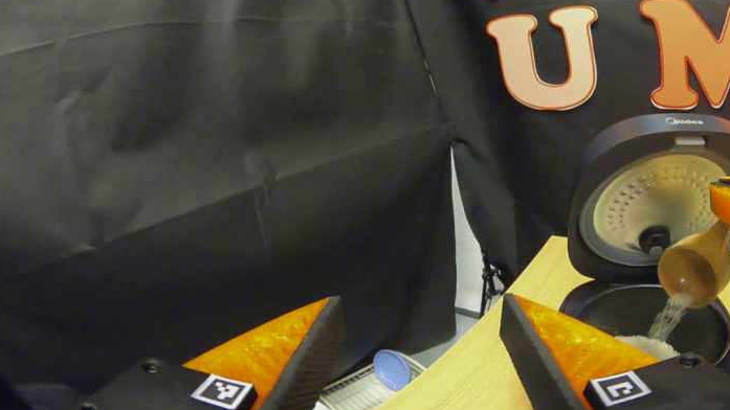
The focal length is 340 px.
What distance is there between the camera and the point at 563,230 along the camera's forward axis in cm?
91.9

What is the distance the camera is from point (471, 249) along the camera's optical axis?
1.227m

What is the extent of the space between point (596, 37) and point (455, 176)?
700mm

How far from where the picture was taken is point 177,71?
48.9cm

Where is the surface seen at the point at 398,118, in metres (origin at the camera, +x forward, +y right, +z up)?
(0.893, 0.090, 0.271)

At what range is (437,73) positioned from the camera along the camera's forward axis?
97.6 cm

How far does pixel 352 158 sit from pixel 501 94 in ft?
1.700

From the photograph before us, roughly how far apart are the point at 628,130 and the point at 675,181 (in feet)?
0.298

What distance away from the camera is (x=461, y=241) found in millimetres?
1241

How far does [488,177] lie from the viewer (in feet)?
3.450

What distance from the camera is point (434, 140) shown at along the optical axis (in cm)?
98.4

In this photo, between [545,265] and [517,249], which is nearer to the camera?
[545,265]

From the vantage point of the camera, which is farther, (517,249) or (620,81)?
(517,249)

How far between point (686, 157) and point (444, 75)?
2.875ft

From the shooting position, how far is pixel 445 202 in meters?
1.126

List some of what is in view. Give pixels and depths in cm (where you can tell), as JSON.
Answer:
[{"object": "wooden spoon", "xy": [702, 258]}, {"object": "lid", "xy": [653, 196], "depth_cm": 25.9}]

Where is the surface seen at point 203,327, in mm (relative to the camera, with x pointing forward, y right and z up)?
(566, -322, -279)

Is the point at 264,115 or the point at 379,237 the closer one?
the point at 264,115
